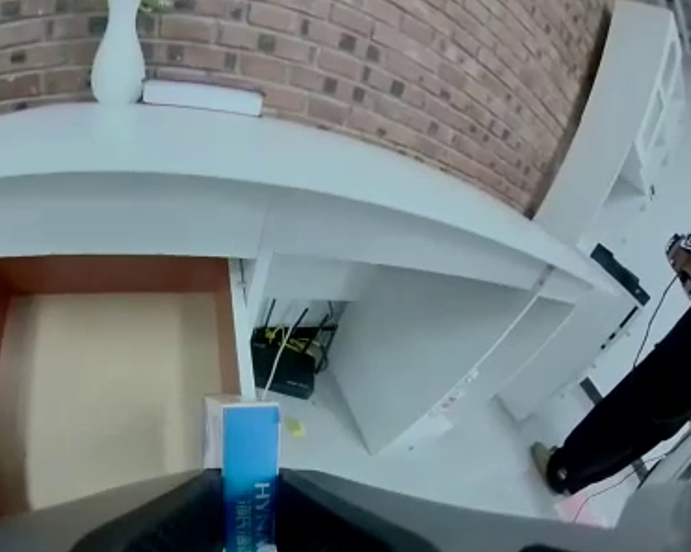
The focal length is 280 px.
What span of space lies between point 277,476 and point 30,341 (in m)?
0.363

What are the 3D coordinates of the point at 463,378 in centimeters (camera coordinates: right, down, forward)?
(28.0, 22.1, 64.0)

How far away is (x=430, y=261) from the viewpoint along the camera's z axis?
0.294 metres

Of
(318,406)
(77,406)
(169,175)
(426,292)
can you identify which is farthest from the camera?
(318,406)

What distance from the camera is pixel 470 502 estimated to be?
0.844 meters

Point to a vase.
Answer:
[121, 47]

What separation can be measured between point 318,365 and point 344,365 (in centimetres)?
10.7

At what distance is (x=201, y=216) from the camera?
0.163 m

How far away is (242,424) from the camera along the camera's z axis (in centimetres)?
8.3

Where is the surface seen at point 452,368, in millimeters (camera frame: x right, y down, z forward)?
(261, 209, 669)

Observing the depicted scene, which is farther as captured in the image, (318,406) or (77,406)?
(318,406)

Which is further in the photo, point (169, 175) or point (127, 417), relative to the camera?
point (127, 417)

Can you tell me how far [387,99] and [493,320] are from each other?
2.167 feet

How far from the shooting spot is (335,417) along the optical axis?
0.914 meters

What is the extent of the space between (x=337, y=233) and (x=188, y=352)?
23.3cm

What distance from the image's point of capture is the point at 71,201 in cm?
11.0

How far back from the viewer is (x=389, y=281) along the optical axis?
0.893 meters

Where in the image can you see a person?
[658, 385]

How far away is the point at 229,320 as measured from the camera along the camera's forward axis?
26.1 cm
